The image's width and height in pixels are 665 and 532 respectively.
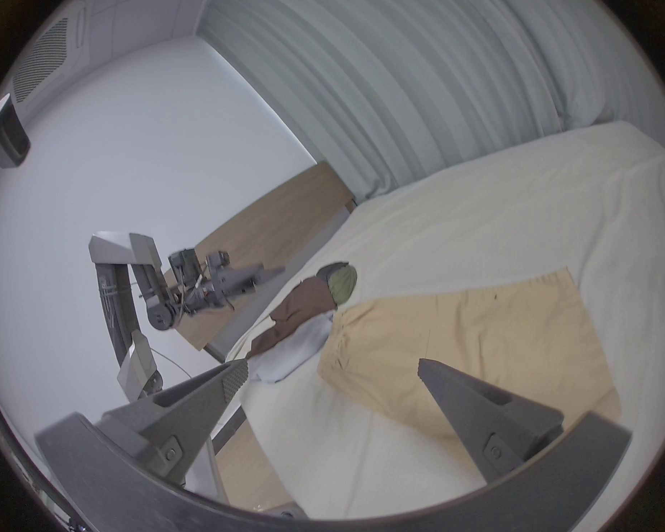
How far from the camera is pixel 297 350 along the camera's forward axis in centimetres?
48.0

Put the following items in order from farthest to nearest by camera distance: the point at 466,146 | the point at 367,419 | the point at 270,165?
the point at 270,165 > the point at 466,146 > the point at 367,419

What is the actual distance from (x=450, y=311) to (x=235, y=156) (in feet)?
4.576

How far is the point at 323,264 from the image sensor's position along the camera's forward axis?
91.6 cm

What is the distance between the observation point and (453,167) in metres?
0.904

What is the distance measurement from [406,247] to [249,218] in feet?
2.843

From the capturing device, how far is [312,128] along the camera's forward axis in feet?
3.955

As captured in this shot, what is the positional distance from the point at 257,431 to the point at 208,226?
1.000 m

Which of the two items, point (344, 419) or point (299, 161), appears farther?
point (299, 161)

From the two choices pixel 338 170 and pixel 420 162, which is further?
pixel 338 170

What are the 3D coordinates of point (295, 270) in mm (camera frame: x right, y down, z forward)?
(-231, 30, 1149)

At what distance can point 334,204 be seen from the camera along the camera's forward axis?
1393mm

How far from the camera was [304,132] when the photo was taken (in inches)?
49.28

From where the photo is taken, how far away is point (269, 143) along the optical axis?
120.6 centimetres

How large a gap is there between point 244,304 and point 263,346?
45.7 centimetres

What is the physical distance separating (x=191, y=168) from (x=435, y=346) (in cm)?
138.4

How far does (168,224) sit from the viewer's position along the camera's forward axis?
0.791m

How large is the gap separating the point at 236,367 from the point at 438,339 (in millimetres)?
311

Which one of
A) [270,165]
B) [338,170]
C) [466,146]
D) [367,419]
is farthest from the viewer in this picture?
[338,170]

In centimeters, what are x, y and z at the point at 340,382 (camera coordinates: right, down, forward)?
(1.4, 20.8, 30.2)

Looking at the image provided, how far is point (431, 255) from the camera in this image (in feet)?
1.539

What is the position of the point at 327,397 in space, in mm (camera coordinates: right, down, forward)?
(-9, 262, 327)

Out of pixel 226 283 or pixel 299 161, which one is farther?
pixel 299 161
